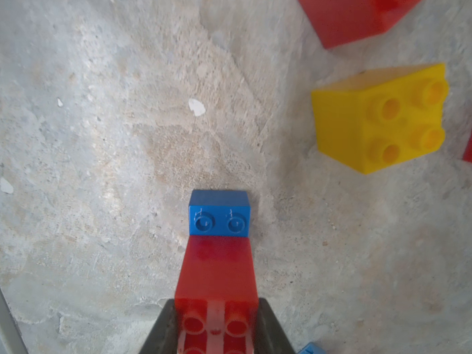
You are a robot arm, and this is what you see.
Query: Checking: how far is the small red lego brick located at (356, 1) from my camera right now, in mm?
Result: 79 mm.
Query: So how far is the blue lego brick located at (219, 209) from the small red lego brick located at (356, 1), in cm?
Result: My estimate is 9.4 cm.
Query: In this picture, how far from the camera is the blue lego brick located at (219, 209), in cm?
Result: Looks like 11.5 cm.
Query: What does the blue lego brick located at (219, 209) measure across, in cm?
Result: Roughly 3.1 cm.
